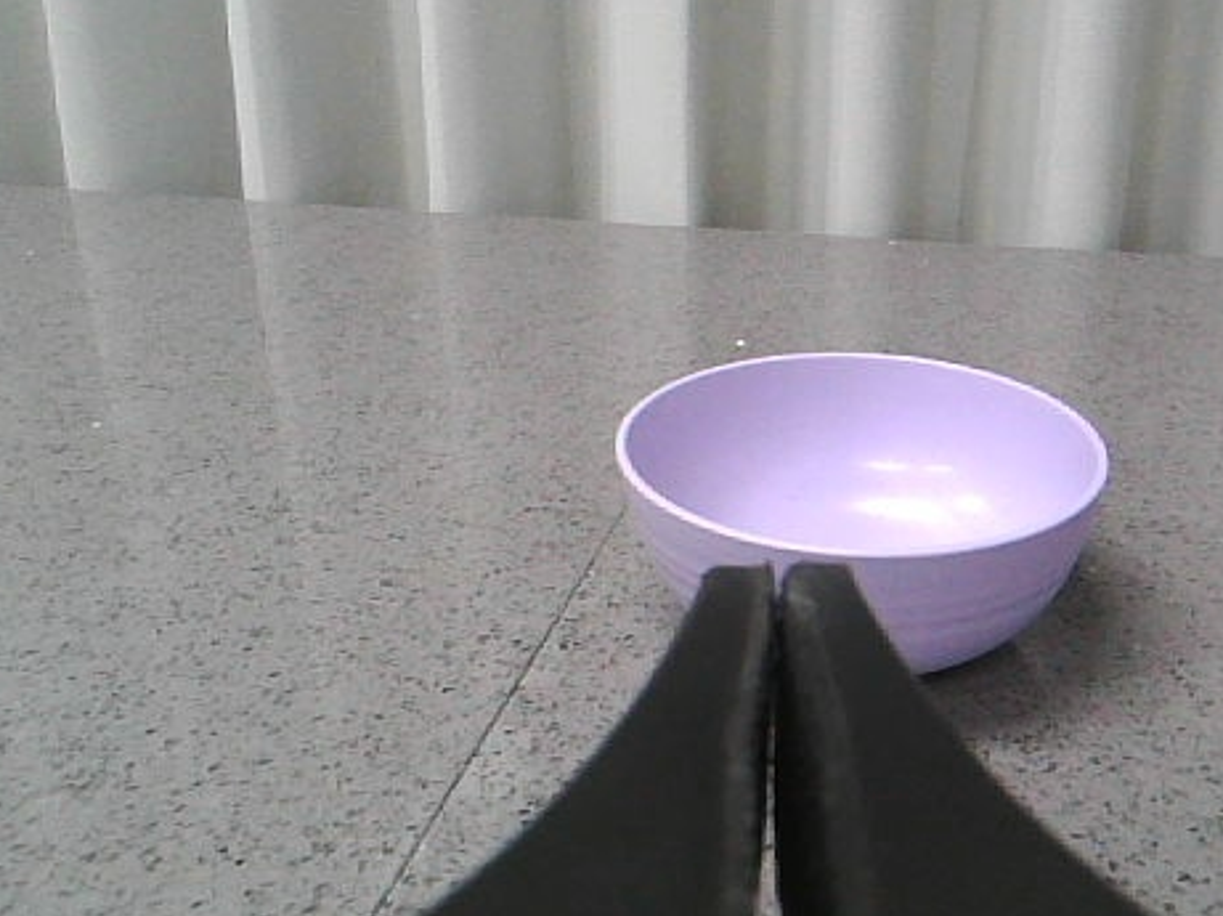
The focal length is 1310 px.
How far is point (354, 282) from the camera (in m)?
0.684
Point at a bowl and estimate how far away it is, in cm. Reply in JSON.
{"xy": [863, 495], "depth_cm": 41.3}
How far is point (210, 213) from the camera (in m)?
0.816
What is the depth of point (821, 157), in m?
0.807
